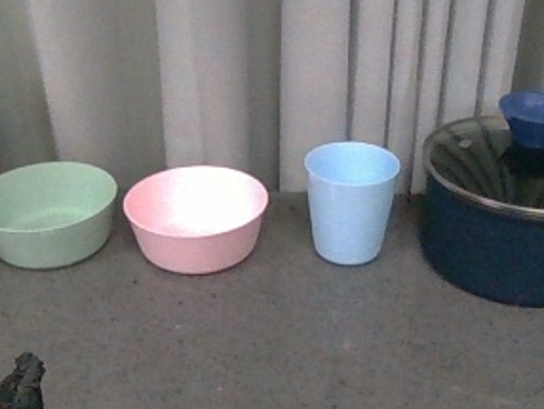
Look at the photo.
> What depth would a depth sensor at the camera report for pixel (x=86, y=78)?
26.8 inches
> what depth is the gray table near (x=442, y=366) at
20.1 inches
> From where this photo was taken, how far away is pixel (x=59, y=383)?
19.6 inches
> Along the optical axis, what's the offset from pixel (x=59, y=392) to pixel (x=221, y=99)?
7.2 inches
